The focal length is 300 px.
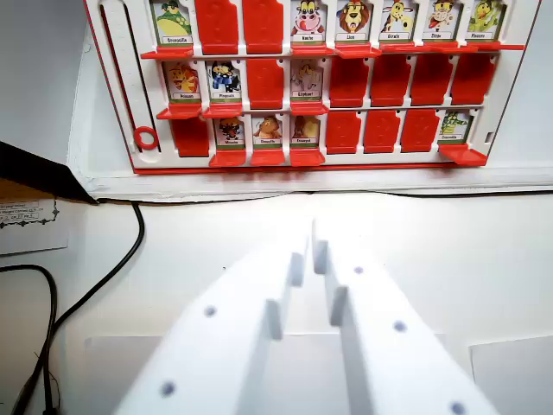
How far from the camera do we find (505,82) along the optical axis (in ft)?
0.752

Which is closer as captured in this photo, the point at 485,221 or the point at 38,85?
the point at 38,85

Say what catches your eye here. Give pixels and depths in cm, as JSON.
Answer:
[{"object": "game board", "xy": [190, 130], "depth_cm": 24.5}, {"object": "white bench", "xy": [449, 251], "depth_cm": 26.4}]

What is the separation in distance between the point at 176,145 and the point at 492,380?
314 millimetres

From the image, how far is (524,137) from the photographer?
0.272 metres

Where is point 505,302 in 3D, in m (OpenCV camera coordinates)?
(0.190, 0.089, 0.251)

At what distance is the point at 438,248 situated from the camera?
264 mm

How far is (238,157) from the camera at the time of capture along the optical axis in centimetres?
24.6

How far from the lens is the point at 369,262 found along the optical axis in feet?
0.259

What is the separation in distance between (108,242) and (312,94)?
21.5cm

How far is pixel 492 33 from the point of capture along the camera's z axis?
219 mm

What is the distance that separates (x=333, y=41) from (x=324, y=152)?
84mm

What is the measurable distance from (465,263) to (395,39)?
7.63 inches

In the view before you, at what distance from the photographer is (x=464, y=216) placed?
274 millimetres

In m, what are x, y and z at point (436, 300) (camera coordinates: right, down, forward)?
(0.133, 0.087, 0.251)

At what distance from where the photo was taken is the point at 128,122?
0.240 meters

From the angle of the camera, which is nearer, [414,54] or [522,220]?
[414,54]

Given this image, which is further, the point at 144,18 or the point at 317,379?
the point at 317,379
